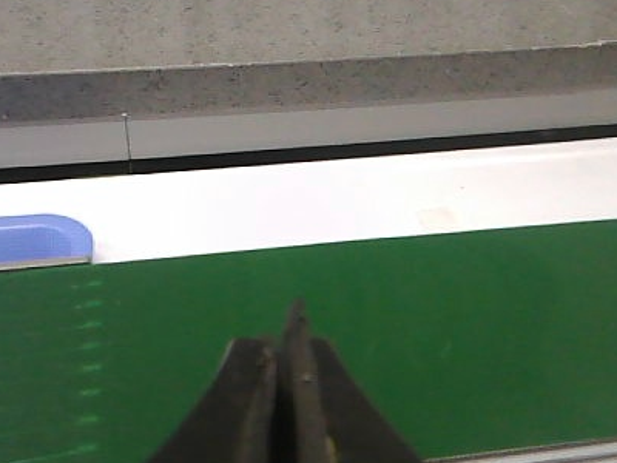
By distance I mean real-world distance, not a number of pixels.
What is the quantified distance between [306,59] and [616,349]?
29.8 centimetres

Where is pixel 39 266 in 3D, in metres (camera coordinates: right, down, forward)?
(-0.149, 0.019, 0.414)

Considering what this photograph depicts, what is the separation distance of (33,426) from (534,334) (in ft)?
0.817

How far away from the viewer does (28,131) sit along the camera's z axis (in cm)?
56.8

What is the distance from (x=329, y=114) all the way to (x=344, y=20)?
8.0 centimetres

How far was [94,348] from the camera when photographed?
1.225 ft

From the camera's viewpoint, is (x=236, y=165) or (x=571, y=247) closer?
(x=571, y=247)

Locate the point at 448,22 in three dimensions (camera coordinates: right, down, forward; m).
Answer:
(0.114, -0.171, 0.621)

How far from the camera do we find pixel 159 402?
35.1 centimetres

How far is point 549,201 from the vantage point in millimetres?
596

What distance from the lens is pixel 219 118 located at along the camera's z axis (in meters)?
0.589

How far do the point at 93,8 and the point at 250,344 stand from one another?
0.561 m

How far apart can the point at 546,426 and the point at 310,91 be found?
319 mm

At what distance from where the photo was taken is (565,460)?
352 millimetres

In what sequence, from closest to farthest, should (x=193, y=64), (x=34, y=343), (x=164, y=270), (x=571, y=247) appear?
(x=34, y=343) → (x=164, y=270) → (x=571, y=247) → (x=193, y=64)

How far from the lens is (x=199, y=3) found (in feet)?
2.064

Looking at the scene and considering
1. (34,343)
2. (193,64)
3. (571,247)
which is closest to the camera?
(34,343)

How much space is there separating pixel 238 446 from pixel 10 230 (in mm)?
453

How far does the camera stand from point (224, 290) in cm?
40.9

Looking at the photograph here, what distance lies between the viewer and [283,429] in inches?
4.29

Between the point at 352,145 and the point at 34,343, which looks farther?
the point at 352,145

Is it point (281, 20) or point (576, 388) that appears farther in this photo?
point (281, 20)

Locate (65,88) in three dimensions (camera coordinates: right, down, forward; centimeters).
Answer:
(-17.4, -10.2, 53.6)
